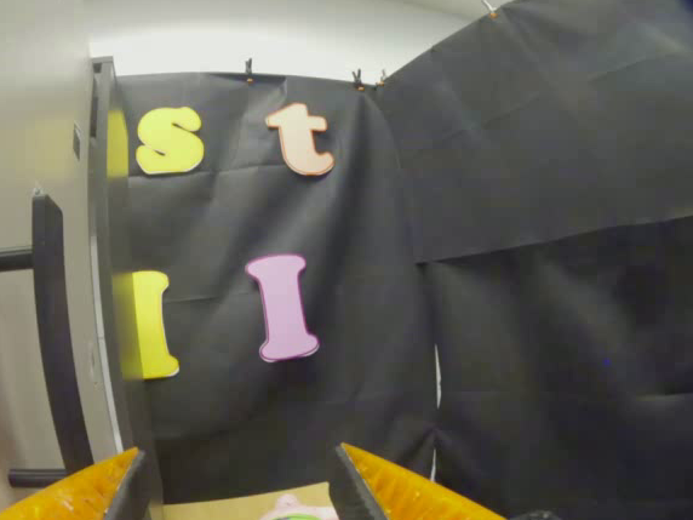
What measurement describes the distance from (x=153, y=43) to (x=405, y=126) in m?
0.86

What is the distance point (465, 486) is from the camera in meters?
0.94

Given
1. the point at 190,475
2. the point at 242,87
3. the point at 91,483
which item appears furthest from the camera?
the point at 242,87

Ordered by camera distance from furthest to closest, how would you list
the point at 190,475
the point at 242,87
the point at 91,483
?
1. the point at 242,87
2. the point at 190,475
3. the point at 91,483

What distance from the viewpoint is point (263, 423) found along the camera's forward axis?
2.883 ft

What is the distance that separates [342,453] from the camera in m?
0.14

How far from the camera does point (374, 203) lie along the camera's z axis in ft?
3.60

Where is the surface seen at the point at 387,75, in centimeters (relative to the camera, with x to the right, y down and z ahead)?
(18.7, -71.9, 121.9)

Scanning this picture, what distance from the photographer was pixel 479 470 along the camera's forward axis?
3.028ft

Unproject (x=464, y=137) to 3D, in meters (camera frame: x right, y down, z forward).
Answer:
(0.326, -0.359, 0.945)

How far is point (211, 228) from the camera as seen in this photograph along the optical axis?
36.86 inches

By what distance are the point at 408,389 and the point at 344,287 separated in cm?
36.9

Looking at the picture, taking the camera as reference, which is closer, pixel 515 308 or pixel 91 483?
pixel 91 483

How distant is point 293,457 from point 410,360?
431mm

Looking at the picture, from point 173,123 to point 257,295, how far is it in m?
0.58

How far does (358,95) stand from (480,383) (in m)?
1.03

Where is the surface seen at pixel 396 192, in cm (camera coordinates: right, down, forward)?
(15.5, -22.5, 113.1)

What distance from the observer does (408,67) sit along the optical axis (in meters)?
1.06

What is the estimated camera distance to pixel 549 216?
80.6 cm

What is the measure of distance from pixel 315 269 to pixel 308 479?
2.114ft

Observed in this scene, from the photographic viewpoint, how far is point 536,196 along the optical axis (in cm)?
82.1

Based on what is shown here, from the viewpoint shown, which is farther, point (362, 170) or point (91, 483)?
point (362, 170)
